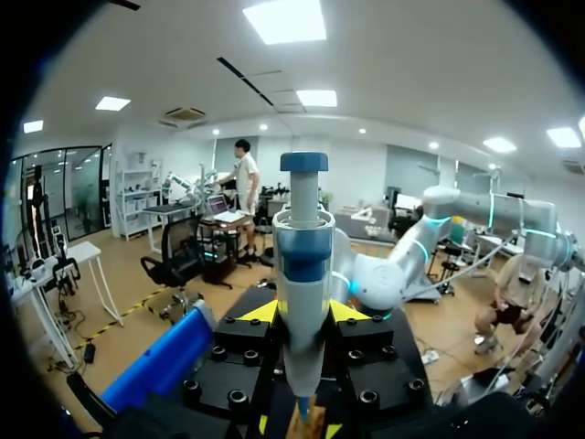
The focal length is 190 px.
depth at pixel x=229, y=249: 2.668 m
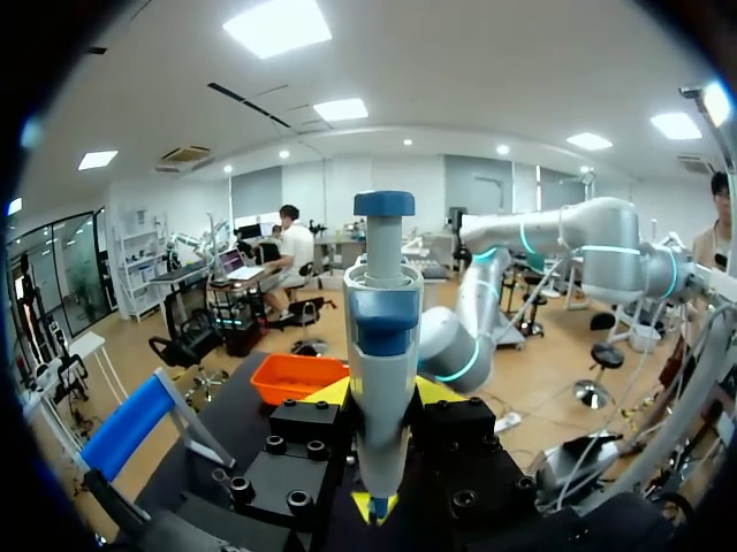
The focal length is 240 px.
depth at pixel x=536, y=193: 4.741 m
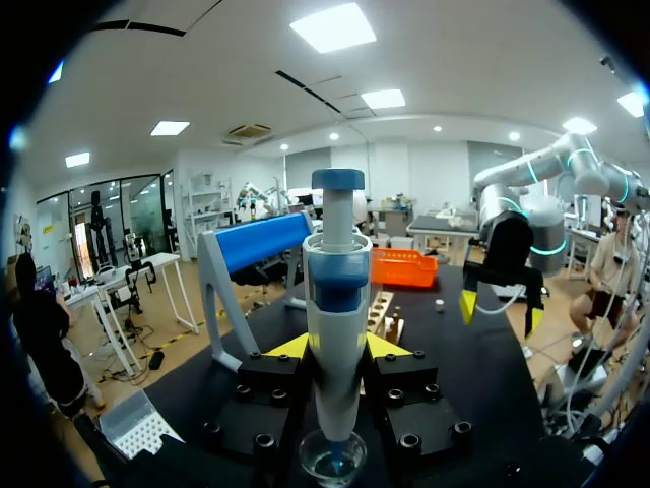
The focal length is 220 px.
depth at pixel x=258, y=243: 0.366 m
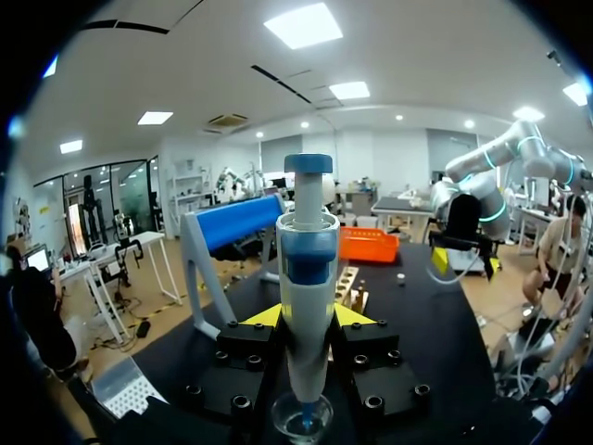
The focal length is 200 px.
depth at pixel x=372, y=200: 4.083 m
